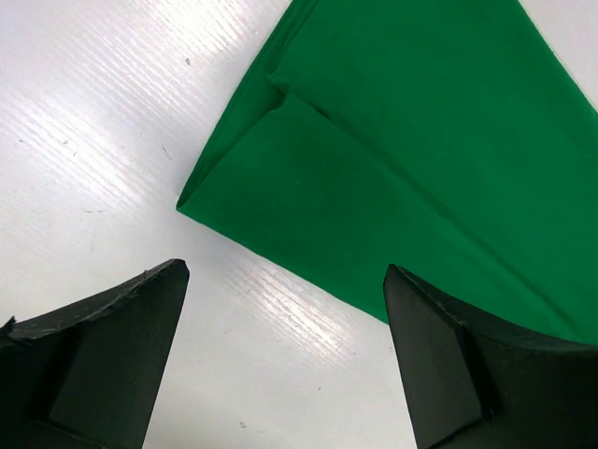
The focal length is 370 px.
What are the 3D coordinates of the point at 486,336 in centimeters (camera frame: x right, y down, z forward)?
(3.9, 2.2, 7.5)

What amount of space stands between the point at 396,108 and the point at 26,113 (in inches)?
9.00

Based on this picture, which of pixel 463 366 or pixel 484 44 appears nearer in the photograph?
pixel 463 366

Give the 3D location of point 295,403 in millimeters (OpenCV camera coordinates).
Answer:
(-3, 167, 347)

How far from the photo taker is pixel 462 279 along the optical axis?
0.303 m

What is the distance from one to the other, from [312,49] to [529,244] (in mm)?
230

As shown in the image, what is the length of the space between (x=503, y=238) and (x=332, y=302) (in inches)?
5.76

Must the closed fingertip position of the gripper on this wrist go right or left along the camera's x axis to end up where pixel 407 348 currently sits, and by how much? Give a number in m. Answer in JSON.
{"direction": "right", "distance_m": 0.041}

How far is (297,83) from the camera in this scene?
0.226m

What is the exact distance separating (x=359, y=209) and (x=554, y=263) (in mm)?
182

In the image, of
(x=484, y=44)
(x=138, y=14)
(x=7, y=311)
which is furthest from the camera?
(x=7, y=311)

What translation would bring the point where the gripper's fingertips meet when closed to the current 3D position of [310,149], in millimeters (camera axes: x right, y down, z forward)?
(14, -69, 95)

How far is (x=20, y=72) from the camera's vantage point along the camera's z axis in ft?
0.682

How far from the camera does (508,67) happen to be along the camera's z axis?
0.779 feet

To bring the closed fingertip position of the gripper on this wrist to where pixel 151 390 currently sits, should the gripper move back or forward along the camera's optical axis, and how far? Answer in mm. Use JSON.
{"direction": "back", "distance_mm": 30}

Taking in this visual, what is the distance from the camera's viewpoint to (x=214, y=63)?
0.718 ft

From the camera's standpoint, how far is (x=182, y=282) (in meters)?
0.151

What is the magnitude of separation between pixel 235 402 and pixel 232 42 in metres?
0.297

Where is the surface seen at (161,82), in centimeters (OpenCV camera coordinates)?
(-8.3, -8.7, 22.0)

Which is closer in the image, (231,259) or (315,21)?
(315,21)

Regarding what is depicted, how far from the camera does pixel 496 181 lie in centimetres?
27.0

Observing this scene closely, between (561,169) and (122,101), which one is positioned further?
(561,169)

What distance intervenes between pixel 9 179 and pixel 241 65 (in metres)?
0.164

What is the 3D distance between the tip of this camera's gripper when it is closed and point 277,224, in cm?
11.6

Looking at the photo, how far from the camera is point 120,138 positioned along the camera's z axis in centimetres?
23.0

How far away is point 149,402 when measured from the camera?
117 mm

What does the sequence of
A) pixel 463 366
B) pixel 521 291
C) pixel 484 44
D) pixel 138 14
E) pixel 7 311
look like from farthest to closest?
1. pixel 521 291
2. pixel 7 311
3. pixel 484 44
4. pixel 138 14
5. pixel 463 366
